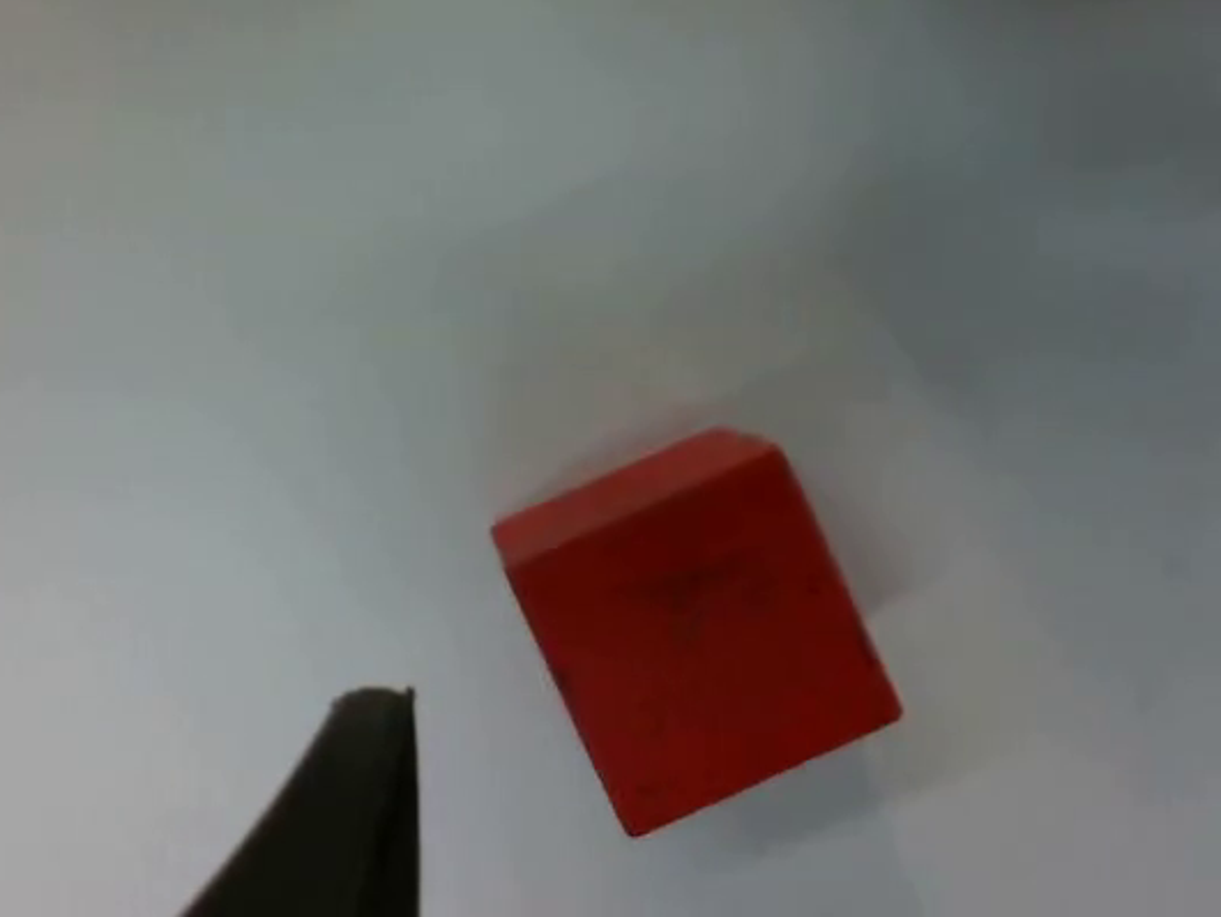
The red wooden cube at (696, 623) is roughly 4.8 cm across.
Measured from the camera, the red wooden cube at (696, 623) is 22.0 cm away.
